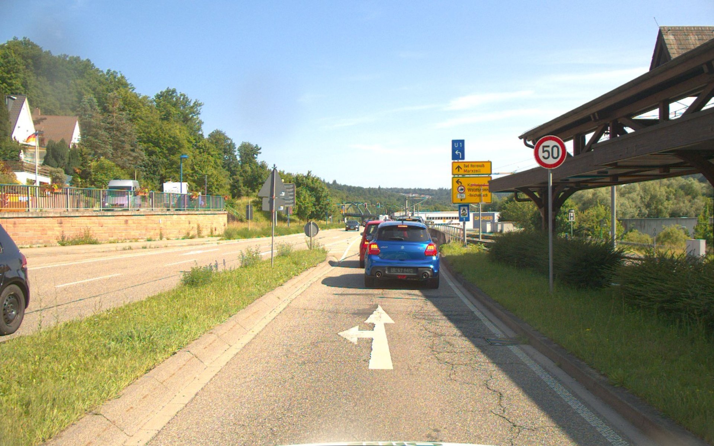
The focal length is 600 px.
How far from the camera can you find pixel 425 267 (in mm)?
13388

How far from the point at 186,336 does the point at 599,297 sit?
290 inches

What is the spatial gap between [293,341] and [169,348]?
1850 mm

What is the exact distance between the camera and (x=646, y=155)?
39.3ft

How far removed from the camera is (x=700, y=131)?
8.94 m

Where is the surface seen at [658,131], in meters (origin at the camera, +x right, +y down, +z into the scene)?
(4.96, -1.42, 10.09)

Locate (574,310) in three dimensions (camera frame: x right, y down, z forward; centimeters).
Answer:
(319, 131, 902)

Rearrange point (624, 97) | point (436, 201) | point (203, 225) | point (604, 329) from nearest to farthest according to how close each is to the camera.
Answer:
point (604, 329), point (624, 97), point (436, 201), point (203, 225)

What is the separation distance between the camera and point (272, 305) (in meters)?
10.1

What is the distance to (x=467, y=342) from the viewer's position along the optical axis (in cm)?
749

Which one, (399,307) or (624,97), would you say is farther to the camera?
(624,97)

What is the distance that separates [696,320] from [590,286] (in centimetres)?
428

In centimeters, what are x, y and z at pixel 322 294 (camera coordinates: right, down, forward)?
(-81, 143, 1199)

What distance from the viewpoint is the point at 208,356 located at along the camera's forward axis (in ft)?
20.5

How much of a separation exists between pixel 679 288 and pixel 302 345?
507cm

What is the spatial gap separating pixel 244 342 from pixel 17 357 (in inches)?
96.2

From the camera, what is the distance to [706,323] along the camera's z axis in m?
7.38

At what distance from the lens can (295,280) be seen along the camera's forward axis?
13548 millimetres

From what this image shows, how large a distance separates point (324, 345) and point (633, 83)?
9.72m

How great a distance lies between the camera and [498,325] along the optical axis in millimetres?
8747

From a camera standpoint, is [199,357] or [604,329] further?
[604,329]

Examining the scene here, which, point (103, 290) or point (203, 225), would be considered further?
point (203, 225)

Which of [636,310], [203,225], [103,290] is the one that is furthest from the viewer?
[203,225]
